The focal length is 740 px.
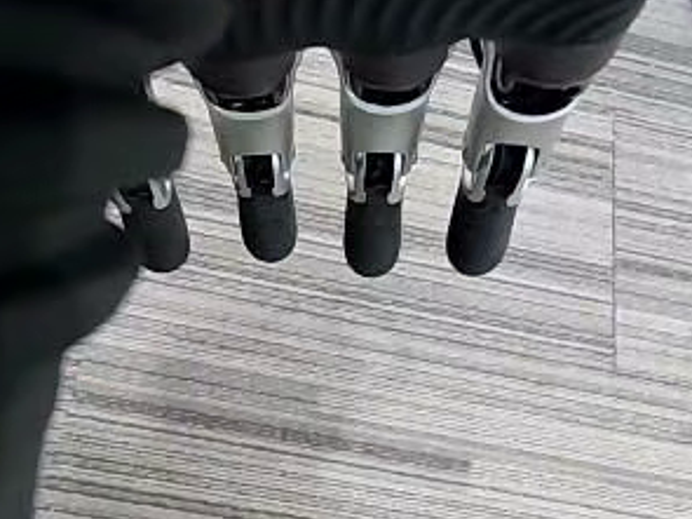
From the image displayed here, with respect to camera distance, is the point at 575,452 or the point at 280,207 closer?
the point at 280,207

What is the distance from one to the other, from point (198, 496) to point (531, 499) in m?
0.265

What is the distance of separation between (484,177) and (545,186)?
23.39 inches

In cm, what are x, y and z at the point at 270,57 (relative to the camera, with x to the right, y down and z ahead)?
(-1.0, -2.7, 10.7)

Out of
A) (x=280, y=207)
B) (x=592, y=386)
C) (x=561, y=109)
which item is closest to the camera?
(x=561, y=109)

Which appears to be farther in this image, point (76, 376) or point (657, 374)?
point (657, 374)

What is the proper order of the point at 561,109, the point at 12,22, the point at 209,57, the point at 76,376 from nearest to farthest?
the point at 12,22 → the point at 209,57 → the point at 561,109 → the point at 76,376

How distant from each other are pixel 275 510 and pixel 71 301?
0.506 metres

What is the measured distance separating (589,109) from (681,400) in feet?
1.013

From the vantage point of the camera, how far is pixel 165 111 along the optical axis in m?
0.070

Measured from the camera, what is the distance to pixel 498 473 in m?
0.583

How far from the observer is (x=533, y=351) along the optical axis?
0.644 m

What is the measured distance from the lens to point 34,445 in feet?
0.208

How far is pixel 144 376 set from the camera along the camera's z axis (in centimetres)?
55.7

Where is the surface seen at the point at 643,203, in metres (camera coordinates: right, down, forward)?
(0.289, -0.051, 0.748)

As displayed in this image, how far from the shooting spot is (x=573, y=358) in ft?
2.132

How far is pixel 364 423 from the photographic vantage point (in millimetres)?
578

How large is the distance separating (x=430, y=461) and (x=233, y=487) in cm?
15.9

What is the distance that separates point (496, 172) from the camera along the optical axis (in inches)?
6.37

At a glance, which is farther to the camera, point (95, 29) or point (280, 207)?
point (280, 207)

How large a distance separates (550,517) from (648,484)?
9.6 centimetres

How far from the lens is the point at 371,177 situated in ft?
0.611

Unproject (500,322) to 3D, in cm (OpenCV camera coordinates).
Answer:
(13.6, 5.7, 65.1)
